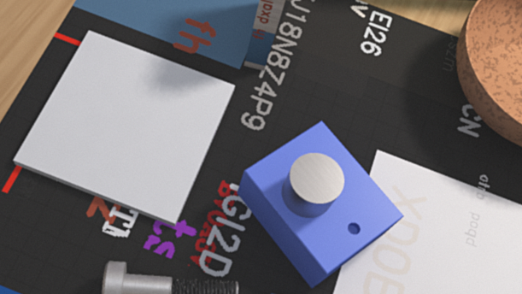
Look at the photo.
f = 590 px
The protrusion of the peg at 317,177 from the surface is 1.9cm.
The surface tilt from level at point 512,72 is 0 degrees.
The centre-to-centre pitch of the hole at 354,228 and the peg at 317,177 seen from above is 2.8cm.
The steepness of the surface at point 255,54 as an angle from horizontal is 90 degrees.
